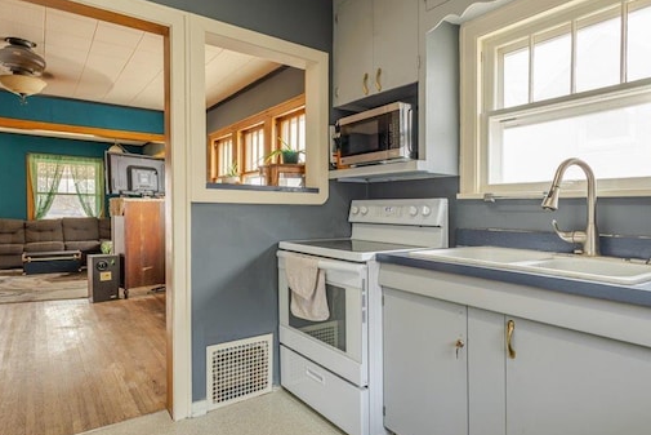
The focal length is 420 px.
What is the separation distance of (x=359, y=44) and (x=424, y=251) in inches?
53.4

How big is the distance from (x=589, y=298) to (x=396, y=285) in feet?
2.63

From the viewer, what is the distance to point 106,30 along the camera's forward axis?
355 centimetres

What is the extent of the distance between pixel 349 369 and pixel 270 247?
0.94 meters

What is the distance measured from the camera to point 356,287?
1939mm

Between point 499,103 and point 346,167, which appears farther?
point 346,167

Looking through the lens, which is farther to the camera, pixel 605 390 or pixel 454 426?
pixel 454 426

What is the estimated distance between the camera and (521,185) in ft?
6.74

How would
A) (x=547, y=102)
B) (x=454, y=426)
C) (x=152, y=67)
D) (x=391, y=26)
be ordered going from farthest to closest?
1. (x=152, y=67)
2. (x=391, y=26)
3. (x=547, y=102)
4. (x=454, y=426)

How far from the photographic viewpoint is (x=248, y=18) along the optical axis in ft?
8.15

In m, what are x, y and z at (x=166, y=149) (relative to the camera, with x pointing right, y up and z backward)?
(-0.86, 0.37, -2.27)

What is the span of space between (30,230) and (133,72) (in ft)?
16.1

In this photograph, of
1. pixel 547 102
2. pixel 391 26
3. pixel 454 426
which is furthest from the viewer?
pixel 391 26

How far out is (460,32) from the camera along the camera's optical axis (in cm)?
229

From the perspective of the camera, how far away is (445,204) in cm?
232

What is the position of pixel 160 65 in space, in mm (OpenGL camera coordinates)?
(-1734, 1592, -4456)

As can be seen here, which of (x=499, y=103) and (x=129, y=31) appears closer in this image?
(x=499, y=103)

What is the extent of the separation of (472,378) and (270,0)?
2333 millimetres

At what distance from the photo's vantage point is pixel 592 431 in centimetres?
121

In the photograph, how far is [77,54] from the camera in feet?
13.5

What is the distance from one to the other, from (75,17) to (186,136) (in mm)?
1943

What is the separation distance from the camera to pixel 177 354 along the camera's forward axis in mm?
2219

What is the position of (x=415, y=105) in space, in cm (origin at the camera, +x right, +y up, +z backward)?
(53, 65, -250)
